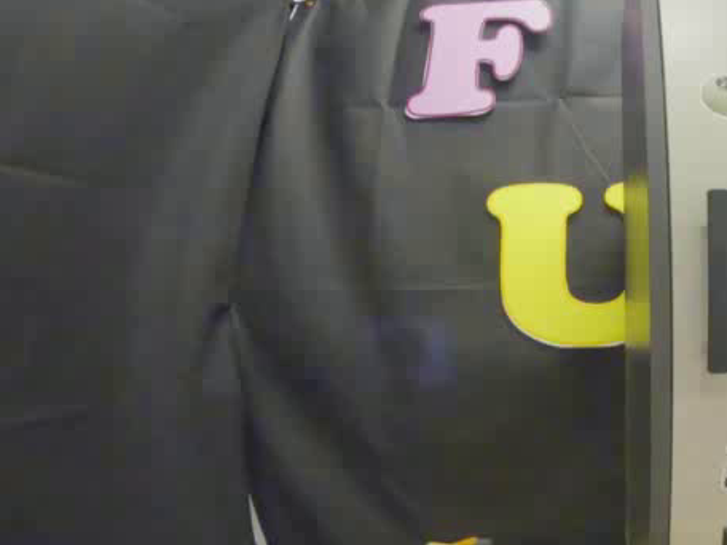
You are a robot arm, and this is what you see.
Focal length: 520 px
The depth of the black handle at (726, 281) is 0.283 metres.
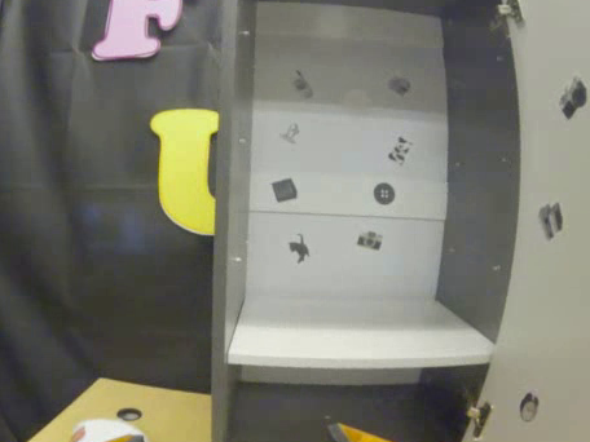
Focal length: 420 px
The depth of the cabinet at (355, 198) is 0.730 metres.
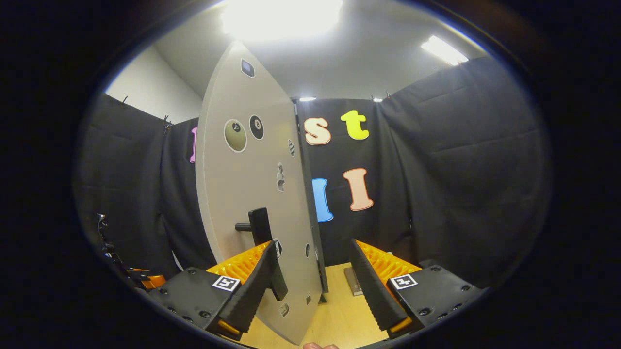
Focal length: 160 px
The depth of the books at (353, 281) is 0.568 metres.
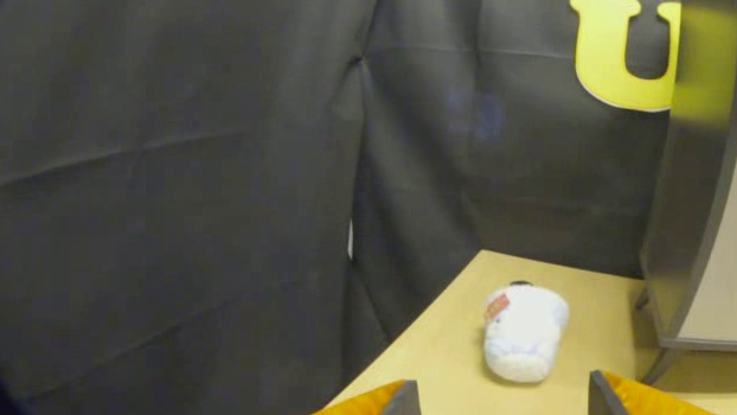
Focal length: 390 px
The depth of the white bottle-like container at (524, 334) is 0.459 metres.
